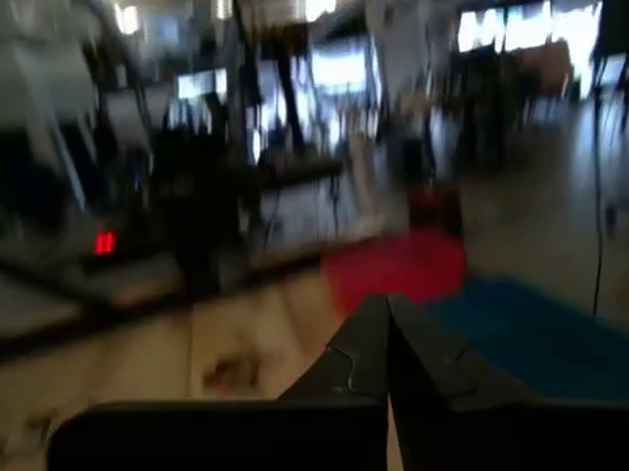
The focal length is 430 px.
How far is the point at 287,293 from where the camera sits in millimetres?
718

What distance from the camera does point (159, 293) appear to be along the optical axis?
0.772 m

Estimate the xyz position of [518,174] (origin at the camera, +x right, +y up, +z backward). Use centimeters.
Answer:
(176.6, 52.7, -354.8)

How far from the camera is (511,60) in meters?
3.385

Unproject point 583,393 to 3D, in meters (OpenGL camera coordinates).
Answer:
(0.203, -0.119, -0.303)

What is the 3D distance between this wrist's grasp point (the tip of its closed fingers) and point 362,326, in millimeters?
27

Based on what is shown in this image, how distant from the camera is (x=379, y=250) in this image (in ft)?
2.174

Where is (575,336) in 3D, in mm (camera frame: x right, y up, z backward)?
(248, -96, -382)

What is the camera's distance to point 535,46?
3313mm

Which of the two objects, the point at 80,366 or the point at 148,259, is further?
the point at 148,259

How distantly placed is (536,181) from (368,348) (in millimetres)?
3976

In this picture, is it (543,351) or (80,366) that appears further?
(80,366)

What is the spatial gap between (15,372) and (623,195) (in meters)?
3.546

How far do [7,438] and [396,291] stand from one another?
0.479 meters

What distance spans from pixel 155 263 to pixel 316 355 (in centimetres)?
65.7

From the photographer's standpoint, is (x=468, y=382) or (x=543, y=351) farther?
(x=543, y=351)

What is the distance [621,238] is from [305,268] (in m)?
2.561

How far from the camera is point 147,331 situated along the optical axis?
2.268 ft

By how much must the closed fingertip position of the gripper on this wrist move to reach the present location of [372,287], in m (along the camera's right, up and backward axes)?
(0.058, -0.048, -0.440)

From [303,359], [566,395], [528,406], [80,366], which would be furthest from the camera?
[80,366]

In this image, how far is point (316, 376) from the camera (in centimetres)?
6.3

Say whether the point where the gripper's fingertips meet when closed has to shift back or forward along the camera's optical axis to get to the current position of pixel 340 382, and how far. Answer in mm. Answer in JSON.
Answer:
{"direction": "back", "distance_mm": 47}

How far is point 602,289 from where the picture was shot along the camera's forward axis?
1.999 meters

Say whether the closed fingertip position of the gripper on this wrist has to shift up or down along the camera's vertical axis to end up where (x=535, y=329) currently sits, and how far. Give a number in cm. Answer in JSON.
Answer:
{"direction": "down", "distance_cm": 8.1}

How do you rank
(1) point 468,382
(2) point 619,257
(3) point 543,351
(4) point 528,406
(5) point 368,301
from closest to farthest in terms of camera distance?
1. (4) point 528,406
2. (1) point 468,382
3. (5) point 368,301
4. (3) point 543,351
5. (2) point 619,257

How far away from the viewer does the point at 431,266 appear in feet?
1.839

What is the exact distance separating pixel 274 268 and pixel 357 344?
0.728 meters
